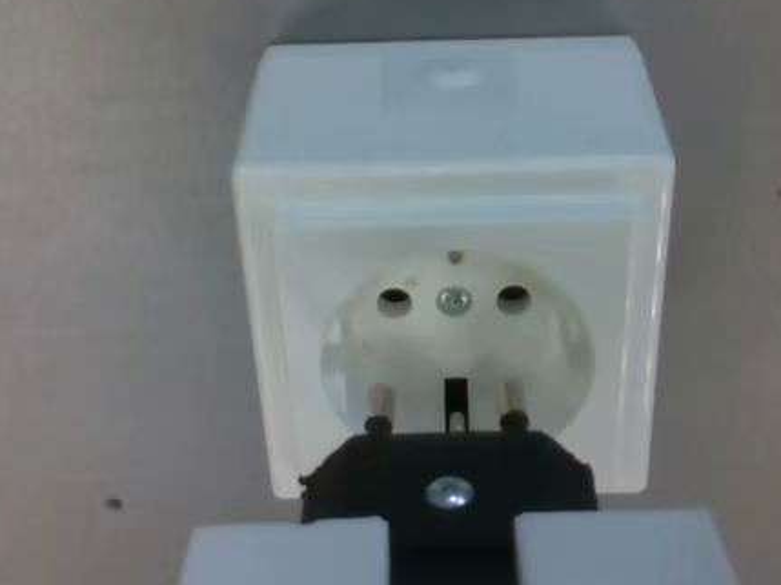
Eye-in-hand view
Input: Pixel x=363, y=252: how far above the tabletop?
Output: 4.9 cm
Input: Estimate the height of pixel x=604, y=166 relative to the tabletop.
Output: 4.4 cm
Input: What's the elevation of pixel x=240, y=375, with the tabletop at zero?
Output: 0.0 cm
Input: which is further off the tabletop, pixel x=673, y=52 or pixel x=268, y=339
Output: pixel x=268, y=339
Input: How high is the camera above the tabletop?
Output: 18.0 cm
